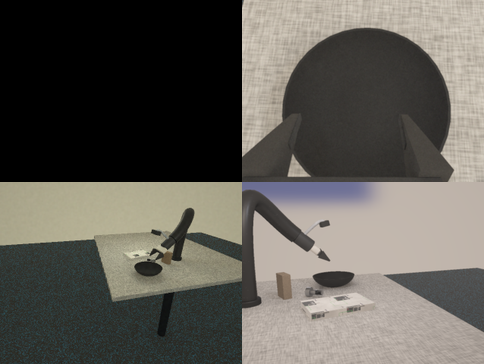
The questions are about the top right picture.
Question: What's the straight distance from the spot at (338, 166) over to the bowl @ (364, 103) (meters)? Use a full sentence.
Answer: The 3D distance between the spot at (338, 166) and the bowl @ (364, 103) comes to 0.084 m.

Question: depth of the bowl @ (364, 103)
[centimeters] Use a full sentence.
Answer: The bowl @ (364, 103) has a depth from the camera of 26.1 cm.

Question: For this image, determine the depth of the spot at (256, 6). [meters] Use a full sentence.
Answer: In this image, the depth of the spot at (256, 6) is roughly 0.300 m.

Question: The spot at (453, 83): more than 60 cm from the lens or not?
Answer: No

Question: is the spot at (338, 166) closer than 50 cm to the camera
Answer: Yes

